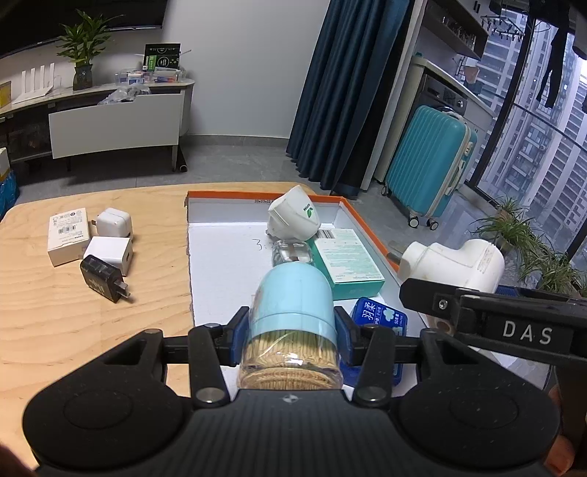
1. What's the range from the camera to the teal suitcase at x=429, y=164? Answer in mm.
The teal suitcase at x=429, y=164 sits about 1210 mm away.
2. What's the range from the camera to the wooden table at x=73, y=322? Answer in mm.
The wooden table at x=73, y=322 sits about 200 mm away.
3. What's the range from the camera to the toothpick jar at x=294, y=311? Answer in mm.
The toothpick jar at x=294, y=311 sits about 124 mm away.
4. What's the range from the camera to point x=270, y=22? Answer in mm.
Point x=270, y=22 sits about 1152 mm away.
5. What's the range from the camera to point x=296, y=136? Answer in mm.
Point x=296, y=136 sits about 1574 mm away.
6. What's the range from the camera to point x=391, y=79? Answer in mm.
Point x=391, y=79 sits about 1053 mm away.
